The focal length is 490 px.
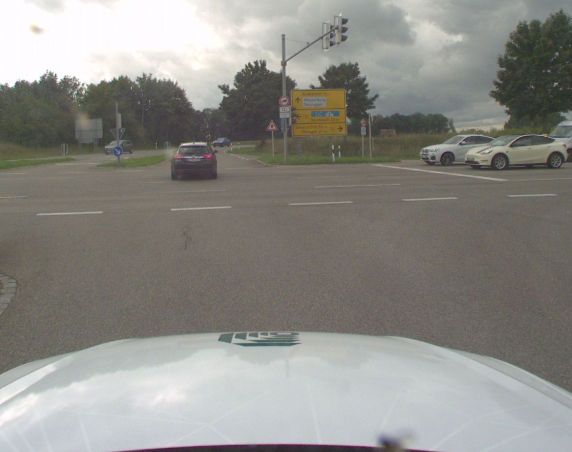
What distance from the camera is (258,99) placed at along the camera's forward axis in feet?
188

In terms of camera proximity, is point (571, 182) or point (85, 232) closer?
point (85, 232)

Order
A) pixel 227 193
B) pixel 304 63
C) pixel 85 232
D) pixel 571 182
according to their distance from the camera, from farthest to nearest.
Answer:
pixel 304 63 → pixel 571 182 → pixel 227 193 → pixel 85 232

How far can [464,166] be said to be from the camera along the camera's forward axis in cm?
2493

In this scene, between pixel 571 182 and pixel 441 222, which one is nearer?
pixel 441 222

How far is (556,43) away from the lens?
3898 centimetres

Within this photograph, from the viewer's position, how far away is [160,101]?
75.1 m

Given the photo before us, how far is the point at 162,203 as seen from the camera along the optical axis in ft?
40.4

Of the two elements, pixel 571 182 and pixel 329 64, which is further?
pixel 329 64

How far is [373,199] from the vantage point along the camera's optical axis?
12.8 metres

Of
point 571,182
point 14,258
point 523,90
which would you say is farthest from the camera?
point 523,90

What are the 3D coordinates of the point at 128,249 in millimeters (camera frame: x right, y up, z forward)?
(-2363, -336, 7342)

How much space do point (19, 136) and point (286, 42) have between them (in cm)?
3671

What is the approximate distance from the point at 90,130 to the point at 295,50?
117 ft

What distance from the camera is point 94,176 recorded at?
21.1m

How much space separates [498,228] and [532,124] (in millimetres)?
40949

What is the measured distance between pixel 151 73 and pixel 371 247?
76110 millimetres

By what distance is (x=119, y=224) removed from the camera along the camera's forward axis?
30.9ft

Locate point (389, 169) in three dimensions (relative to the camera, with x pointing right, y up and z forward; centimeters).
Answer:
(471, 265, 2317)

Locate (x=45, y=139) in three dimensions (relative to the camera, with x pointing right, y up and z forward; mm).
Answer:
(-27605, 9597, 53774)

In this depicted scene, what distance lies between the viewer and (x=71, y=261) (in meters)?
6.61

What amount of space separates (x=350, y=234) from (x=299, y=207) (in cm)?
313

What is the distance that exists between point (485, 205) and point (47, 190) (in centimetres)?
1276
